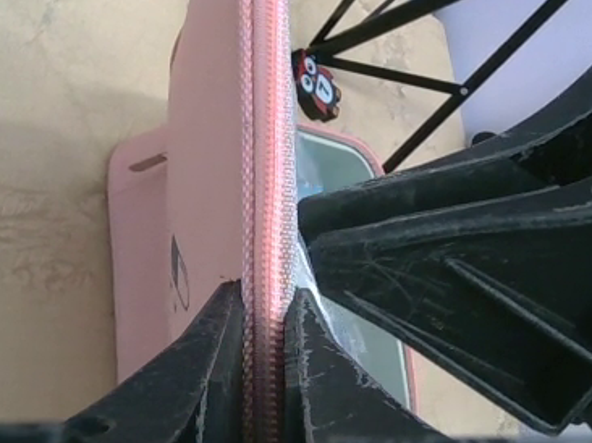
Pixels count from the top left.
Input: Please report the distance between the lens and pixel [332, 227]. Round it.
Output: 18 cm, roughly.
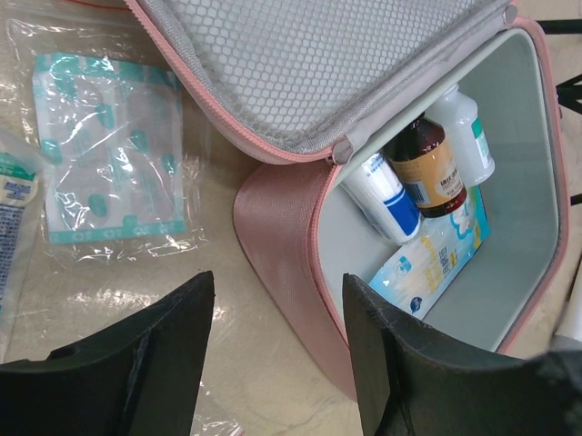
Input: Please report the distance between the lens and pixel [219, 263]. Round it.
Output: 22 cm, roughly.
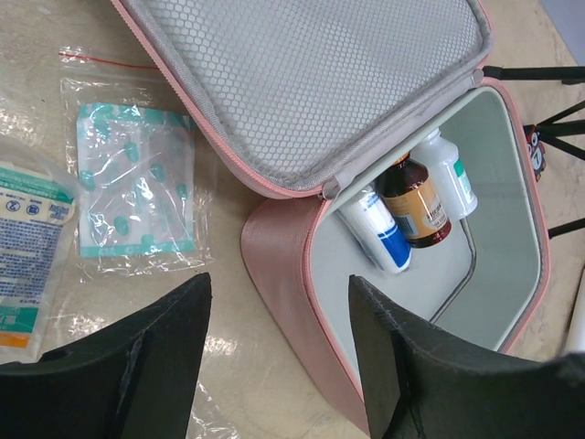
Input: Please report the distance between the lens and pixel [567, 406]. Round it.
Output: 3 cm, roughly.
